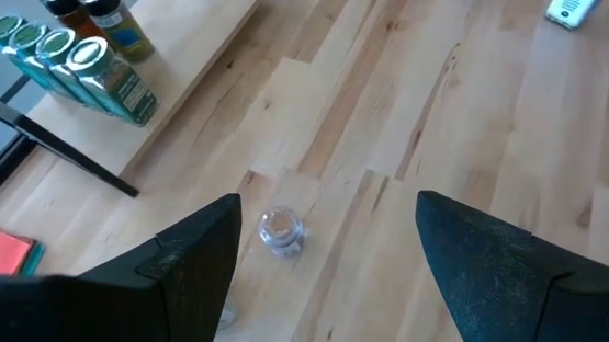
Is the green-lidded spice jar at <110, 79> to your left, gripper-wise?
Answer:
Yes
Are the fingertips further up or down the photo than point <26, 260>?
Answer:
Up
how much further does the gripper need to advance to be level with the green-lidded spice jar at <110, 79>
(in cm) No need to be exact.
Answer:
28
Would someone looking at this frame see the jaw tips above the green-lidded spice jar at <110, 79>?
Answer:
No
